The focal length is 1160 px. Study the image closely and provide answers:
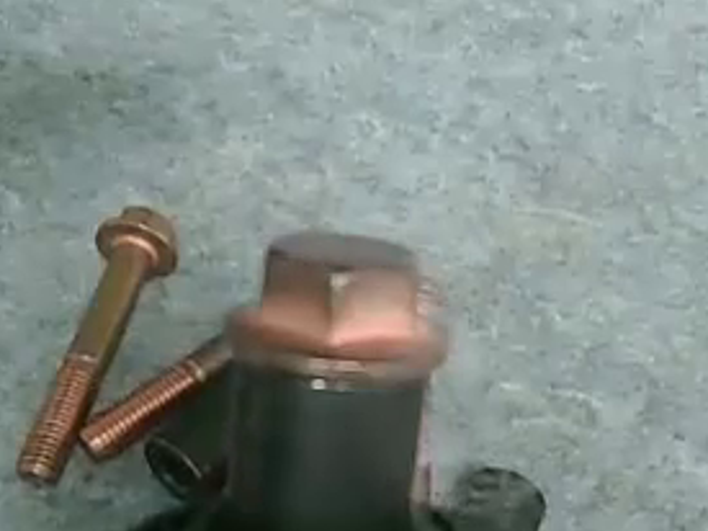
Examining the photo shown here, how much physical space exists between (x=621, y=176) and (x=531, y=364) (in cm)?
7.9

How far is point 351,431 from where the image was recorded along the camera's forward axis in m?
0.11

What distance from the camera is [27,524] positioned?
0.24 m

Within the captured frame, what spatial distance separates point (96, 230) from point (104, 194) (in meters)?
0.01

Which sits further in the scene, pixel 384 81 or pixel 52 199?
pixel 384 81

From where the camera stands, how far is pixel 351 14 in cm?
37.5

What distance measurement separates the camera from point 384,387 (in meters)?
0.11

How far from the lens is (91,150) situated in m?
0.32

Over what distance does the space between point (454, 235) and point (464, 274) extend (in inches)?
0.57

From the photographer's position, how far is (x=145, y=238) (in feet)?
0.94

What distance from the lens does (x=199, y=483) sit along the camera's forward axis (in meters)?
0.24

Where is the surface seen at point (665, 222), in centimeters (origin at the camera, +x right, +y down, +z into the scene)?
(8.5, -1.2, 31.7)

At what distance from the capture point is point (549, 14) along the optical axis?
385mm

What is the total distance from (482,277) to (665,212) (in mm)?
61

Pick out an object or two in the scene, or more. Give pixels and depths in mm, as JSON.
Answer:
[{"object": "bolt", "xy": [338, 310], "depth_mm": 108}, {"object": "black sleeve", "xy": [315, 514], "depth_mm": 110}]

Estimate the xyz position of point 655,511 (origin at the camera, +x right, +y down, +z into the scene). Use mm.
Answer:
(66, 54, 250)

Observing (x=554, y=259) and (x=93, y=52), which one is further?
(x=93, y=52)

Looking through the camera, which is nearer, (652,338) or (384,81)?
(652,338)
